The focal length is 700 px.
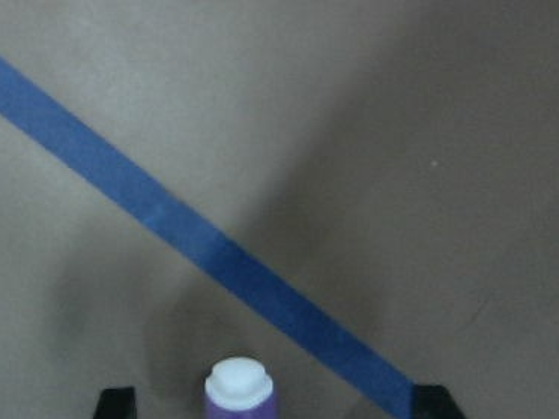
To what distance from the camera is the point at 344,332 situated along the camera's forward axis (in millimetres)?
163

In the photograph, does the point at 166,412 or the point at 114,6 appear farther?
the point at 166,412

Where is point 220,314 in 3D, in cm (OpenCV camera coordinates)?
(-1.4, 2.4, 16.0)

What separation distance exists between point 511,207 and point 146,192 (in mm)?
79

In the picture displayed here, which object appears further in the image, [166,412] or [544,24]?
[166,412]

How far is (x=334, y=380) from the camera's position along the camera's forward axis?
0.166 m

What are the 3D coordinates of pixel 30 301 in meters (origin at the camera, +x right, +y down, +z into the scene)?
(-0.057, 0.021, 0.156)

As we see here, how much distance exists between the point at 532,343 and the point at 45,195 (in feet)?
0.376

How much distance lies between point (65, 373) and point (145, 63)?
7.5 centimetres

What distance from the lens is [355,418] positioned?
17.0cm

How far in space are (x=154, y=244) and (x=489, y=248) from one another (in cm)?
7.4

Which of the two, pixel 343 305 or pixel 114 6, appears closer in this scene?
pixel 114 6

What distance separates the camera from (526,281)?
6.35 inches

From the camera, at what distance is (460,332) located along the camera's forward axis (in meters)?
0.164

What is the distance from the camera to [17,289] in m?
0.155

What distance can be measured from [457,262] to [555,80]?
43mm

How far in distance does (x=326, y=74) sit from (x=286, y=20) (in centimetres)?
1.4

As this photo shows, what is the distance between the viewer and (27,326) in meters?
0.158

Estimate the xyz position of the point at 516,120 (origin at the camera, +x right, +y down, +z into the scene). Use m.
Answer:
(0.049, -0.019, 0.150)

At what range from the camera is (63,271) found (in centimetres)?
15.4

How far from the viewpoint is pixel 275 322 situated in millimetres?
161
